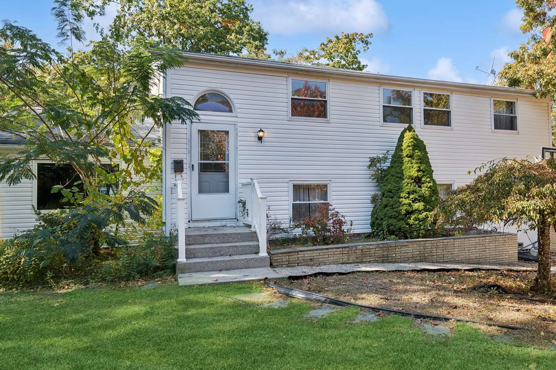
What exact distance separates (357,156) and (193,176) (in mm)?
4312

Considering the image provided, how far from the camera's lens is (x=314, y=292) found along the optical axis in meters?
5.92

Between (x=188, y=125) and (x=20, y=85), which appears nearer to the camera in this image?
(x=20, y=85)

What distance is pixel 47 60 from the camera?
7644mm

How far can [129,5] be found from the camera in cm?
2147

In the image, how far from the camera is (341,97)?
34.5 feet

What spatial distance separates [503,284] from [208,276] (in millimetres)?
5193

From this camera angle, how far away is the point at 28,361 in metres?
3.69

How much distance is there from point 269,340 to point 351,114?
7764 mm

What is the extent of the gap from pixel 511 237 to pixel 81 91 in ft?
34.3

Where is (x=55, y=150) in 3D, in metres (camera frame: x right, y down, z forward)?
(-3.77, -0.60, 7.29)

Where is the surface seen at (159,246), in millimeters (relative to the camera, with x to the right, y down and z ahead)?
(-2184, 1145, 7802)

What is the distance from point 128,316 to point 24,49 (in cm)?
531

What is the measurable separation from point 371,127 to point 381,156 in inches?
33.2

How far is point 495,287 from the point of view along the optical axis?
20.4ft

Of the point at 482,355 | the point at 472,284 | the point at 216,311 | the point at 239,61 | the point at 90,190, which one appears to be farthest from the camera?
the point at 239,61

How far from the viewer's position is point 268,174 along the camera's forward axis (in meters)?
9.92

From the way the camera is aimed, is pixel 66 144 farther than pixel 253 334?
Yes

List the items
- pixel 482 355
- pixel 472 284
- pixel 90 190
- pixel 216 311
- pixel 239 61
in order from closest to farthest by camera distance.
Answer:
1. pixel 482 355
2. pixel 216 311
3. pixel 472 284
4. pixel 90 190
5. pixel 239 61

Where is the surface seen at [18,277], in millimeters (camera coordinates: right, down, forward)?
(-4095, 1464, 6876)

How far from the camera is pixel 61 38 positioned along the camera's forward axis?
8.50 metres

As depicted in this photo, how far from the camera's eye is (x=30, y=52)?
7462 mm

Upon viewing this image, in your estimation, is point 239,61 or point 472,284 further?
point 239,61
